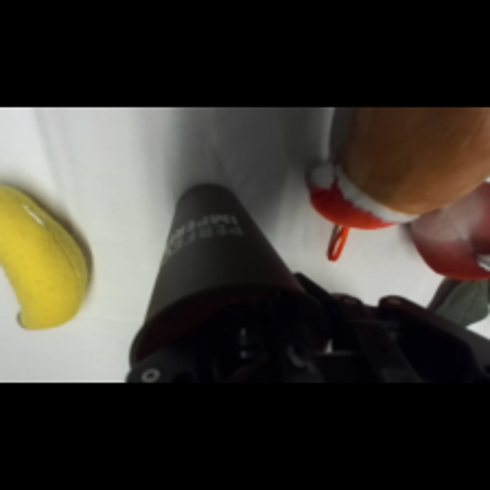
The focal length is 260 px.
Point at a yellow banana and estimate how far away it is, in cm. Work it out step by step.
Pixel: (44, 265)
Edge pixels: (19, 192), (64, 322)
Apparent size = √((64 - 19)² + (322 - 192)²) = 138 px
True size ≈ 11.2 cm
Distance from the camera = focal length · true size / apparent size = 260 · 11.2 / 138 = 21.1 cm
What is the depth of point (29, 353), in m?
0.289
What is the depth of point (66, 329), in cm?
27.8
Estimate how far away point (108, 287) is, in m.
0.258
